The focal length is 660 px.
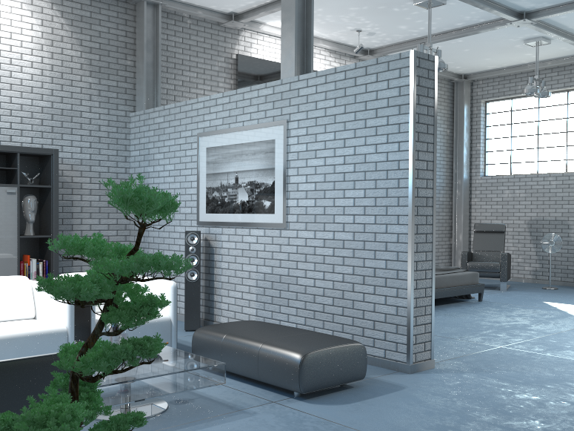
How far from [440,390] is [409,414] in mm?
640

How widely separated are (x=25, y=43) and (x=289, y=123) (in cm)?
351

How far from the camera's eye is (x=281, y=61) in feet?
20.6

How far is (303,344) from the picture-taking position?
14.7ft

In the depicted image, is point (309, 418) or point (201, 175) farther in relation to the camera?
point (201, 175)

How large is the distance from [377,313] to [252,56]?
5.57 metres

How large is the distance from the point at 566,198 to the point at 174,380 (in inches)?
373

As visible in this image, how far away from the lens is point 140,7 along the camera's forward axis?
830cm

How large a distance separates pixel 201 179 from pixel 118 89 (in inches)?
80.2

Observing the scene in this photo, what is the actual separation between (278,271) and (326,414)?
2343 millimetres

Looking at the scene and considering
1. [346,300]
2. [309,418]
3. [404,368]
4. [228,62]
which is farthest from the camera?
[228,62]

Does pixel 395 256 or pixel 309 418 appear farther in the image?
pixel 395 256

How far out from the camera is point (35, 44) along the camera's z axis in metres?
7.64

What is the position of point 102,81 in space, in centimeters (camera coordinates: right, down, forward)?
(-228, -165, 819)

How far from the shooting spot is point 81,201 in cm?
802

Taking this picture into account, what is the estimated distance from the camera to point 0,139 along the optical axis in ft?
24.2

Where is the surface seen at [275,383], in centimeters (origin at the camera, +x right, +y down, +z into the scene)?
(-8, 114, 444)

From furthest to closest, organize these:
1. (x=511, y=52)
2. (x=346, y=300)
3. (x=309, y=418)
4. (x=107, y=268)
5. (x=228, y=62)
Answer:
(x=511, y=52), (x=228, y=62), (x=346, y=300), (x=309, y=418), (x=107, y=268)

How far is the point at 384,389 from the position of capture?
460cm

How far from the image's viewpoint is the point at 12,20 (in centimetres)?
748

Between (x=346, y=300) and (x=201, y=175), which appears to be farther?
(x=201, y=175)

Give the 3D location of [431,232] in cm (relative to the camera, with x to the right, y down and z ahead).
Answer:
(115, 14, 523)

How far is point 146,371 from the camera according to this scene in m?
3.87
